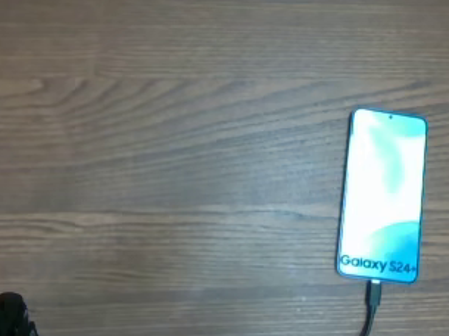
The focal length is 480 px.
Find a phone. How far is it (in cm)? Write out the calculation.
Pixel: (383, 195)
Edge pixels: (376, 280), (388, 113)
Size in pixels = √((388 − 376)² + (280 − 113)²) = 167 px
Actual size ≈ 15.7 cm
Depth = focal length × actual size / size in pixels = 480 × 15.7 / 167 = 45.1 cm
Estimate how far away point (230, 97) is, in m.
0.46
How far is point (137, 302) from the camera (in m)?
0.41
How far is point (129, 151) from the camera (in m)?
0.44
